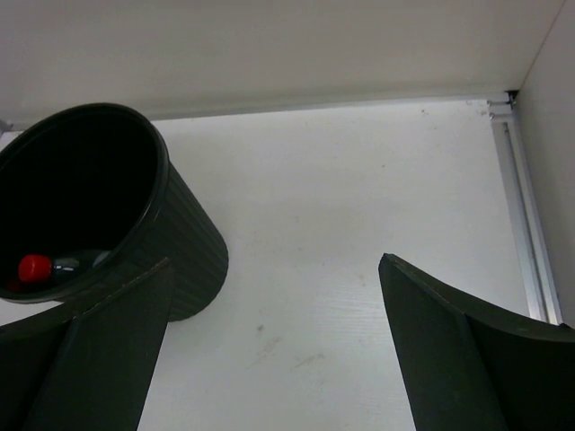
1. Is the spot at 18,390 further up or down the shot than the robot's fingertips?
Down.
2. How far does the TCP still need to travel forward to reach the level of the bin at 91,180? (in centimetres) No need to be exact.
27cm.
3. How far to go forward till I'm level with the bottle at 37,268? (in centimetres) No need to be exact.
12cm.
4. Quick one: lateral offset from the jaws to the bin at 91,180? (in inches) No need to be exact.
11in left.
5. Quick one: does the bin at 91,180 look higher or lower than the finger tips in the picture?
Higher.
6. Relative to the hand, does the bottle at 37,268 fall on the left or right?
Left.
